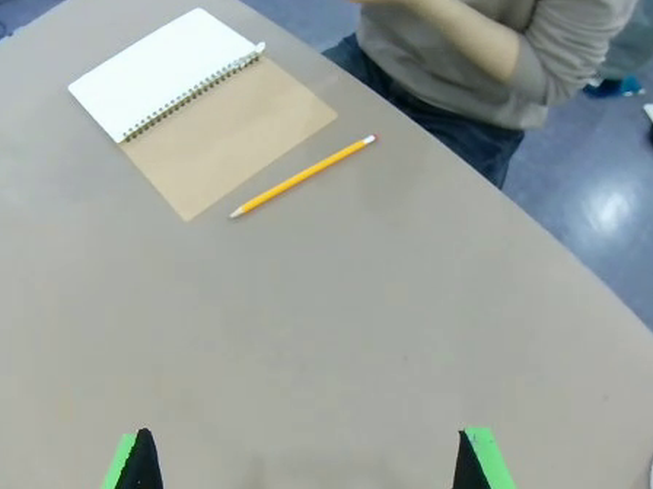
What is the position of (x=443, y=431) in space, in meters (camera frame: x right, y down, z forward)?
(0.101, 0.158, 0.425)

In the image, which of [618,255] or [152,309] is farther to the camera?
[618,255]

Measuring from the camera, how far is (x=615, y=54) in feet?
5.433

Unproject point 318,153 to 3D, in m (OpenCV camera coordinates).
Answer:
(-0.008, -0.097, 0.560)

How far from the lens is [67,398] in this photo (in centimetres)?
43.0

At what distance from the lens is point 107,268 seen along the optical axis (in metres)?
0.493

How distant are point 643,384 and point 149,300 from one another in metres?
0.487

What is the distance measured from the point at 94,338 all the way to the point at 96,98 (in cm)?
30.8

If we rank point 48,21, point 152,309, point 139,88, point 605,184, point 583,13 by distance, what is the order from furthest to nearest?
point 605,184 > point 48,21 > point 139,88 > point 583,13 > point 152,309

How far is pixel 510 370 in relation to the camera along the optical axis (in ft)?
1.479

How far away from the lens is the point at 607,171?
5.570 feet

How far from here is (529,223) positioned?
52.5 cm

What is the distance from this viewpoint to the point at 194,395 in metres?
0.437

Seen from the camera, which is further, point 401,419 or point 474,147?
point 474,147

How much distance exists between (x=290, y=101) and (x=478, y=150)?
0.347 m

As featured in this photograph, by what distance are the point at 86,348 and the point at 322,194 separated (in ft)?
0.905

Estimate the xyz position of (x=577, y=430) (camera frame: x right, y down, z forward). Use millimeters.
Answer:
(230, 164, 424)

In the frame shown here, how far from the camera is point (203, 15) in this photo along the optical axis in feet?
2.191

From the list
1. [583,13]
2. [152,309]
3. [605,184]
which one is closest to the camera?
[152,309]

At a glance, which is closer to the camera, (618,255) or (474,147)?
(474,147)

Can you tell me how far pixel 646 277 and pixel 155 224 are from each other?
1578 mm

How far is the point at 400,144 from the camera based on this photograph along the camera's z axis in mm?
567

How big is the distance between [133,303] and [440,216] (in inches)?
12.28
